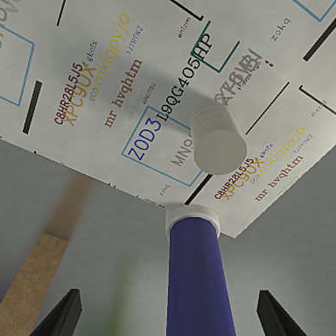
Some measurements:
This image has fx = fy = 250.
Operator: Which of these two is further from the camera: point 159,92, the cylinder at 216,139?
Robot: Point 159,92
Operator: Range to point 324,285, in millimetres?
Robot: 1652mm
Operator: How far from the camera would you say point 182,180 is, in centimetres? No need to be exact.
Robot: 38cm
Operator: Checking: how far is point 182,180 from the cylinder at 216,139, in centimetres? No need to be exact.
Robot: 14cm
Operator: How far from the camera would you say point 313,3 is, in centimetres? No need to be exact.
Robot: 25cm
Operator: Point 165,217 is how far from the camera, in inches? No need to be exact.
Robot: 52in
